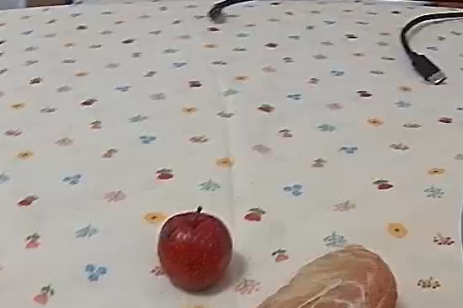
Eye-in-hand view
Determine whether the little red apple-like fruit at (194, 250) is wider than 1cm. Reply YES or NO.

YES

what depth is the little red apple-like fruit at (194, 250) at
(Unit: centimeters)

19.5

